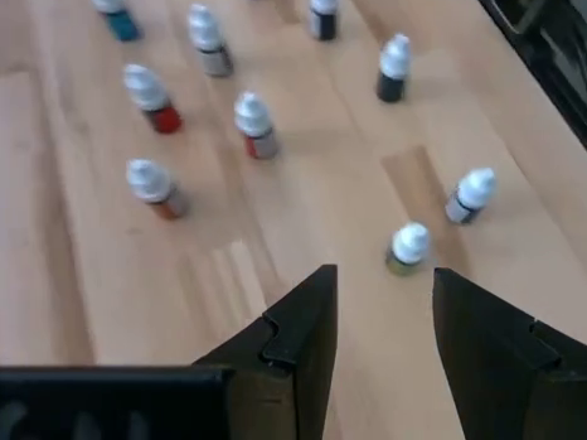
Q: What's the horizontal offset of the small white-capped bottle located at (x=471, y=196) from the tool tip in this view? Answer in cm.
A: 4.9 centimeters to the right
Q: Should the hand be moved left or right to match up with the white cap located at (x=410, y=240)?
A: right
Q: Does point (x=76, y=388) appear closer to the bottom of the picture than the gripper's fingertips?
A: yes
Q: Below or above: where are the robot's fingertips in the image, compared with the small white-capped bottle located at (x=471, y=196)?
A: below
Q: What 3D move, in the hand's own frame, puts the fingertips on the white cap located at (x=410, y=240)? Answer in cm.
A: 1.5 centimeters to the right, 2.1 centimeters down, 8.1 centimeters forward
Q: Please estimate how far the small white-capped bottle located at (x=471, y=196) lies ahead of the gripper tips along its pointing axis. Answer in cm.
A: about 10.6 centimeters
